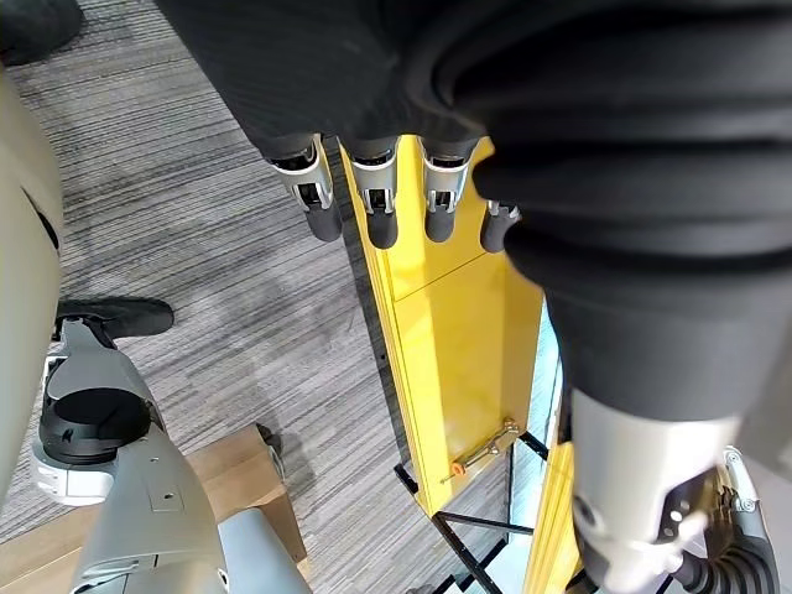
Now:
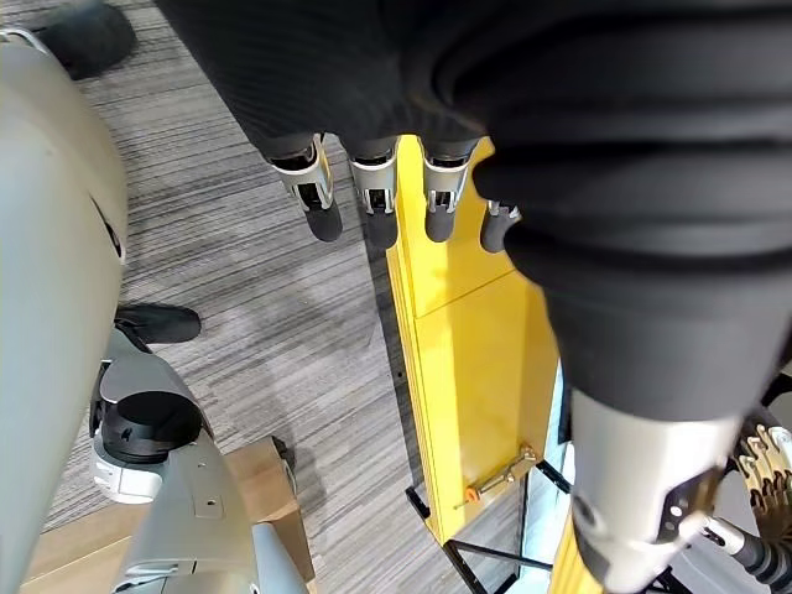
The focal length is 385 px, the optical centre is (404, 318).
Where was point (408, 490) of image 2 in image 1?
[397, 468]
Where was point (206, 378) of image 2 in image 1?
[183, 369]
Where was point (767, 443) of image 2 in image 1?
hidden
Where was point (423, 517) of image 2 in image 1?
[412, 492]
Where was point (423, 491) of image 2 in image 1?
[411, 468]
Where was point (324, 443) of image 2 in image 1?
[311, 427]
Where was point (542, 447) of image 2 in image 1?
[525, 419]
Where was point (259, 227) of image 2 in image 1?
[228, 213]
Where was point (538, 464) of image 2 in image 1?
[522, 436]
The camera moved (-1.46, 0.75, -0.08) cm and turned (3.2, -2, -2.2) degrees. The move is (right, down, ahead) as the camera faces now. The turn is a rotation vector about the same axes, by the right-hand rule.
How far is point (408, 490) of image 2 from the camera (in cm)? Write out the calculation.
Same point in image 1: (397, 468)
Lens distortion: small
Corrected for the turn = (397, 468) rotated by (-3.2, 2, 2.2) degrees = (404, 493)
Shift in x = 404 - 408 = -4 px, too small to triangulate
Estimated depth ~ 122.6 cm
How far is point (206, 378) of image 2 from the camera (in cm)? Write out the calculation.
Same point in image 1: (183, 369)
Lens distortion: small
Corrected for the turn = (183, 369) rotated by (-3.2, 2, 2.2) degrees = (197, 382)
Shift in x = 197 - 206 = -9 px, too small to triangulate
Estimated depth ~ 69.6 cm
